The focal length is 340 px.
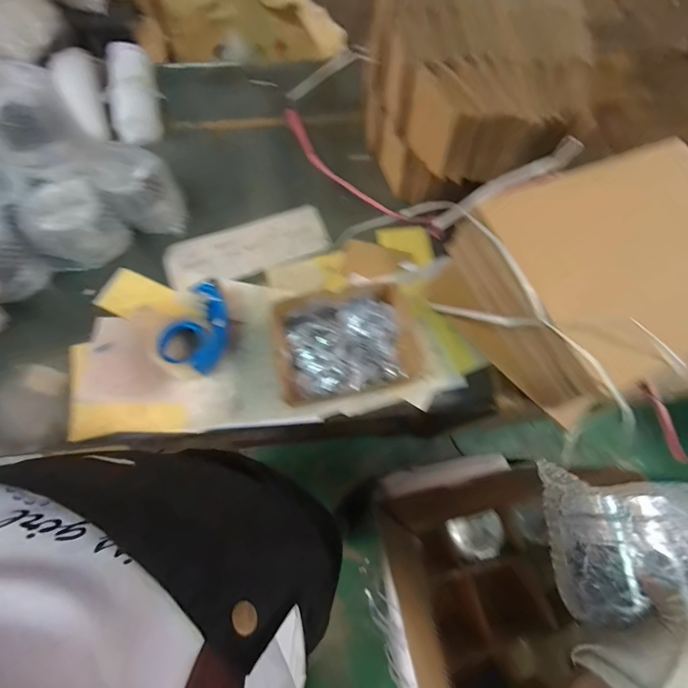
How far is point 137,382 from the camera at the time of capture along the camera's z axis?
55.6cm

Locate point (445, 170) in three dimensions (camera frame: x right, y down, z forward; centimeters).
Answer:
(15.7, -26.7, 52.6)

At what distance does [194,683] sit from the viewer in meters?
0.15

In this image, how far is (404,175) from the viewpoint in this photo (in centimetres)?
64.0

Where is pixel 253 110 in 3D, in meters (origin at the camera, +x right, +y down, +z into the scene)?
(-0.210, -0.540, 0.787)

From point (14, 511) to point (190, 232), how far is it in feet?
1.89

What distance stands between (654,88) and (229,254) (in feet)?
3.50

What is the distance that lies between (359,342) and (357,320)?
36 mm

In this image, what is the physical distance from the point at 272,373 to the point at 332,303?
0.15m

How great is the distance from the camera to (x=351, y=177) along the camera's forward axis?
0.74 metres

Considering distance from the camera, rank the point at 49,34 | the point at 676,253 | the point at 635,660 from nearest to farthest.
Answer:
1. the point at 635,660
2. the point at 676,253
3. the point at 49,34

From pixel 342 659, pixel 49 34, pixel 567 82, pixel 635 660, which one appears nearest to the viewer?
pixel 635 660

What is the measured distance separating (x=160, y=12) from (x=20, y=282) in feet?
3.23

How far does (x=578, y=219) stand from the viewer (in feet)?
2.05

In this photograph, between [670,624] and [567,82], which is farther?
[567,82]

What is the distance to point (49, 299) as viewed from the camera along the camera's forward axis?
70.1 centimetres

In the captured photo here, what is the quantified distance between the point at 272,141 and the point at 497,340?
2.000ft

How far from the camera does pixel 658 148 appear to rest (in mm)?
578

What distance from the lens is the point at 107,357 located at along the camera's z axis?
56.9cm

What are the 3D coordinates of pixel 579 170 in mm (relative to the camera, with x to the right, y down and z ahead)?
(419, -308, 607)

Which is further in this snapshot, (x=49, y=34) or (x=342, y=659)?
(x=342, y=659)

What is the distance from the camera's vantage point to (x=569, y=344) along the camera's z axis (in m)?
0.45
